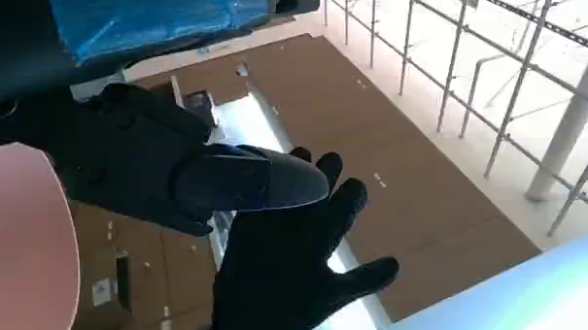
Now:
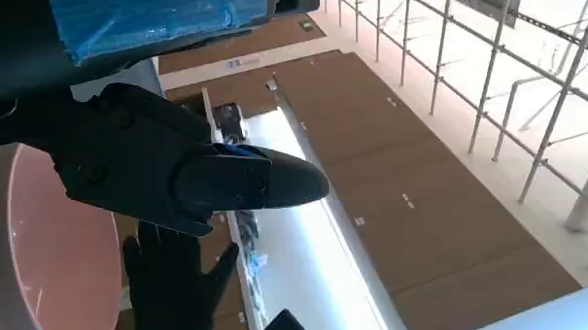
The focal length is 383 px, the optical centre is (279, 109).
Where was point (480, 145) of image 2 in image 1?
[447, 123]
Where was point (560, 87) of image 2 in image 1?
[520, 64]
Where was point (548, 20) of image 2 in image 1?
[509, 0]
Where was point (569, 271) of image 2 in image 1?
[530, 238]
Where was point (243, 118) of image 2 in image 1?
[214, 106]
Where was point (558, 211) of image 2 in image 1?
[520, 182]
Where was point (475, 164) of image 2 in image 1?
[444, 142]
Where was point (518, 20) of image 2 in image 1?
[481, 0]
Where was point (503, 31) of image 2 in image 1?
[467, 11]
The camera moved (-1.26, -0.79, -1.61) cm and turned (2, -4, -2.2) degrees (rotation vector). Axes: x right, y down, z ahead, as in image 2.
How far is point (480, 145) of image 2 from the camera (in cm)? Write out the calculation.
Same point in image 1: (447, 123)
Lens distortion: small
With the camera's turn undone = (447, 123) rotated by (-2, 4, 2.2) degrees = (479, 144)
Disparity in x = 479 - 480 = -1 px, too small to triangulate
Depth ≈ 321.3 cm
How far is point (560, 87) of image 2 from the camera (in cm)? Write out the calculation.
Same point in image 1: (520, 64)
Lens distortion: small
With the camera's turn undone = (520, 64) rotated by (-2, 4, 2.2) degrees = (560, 86)
Disparity in y = 86 - 87 = -1 px, too small to triangulate
Depth ≈ 279.1 cm
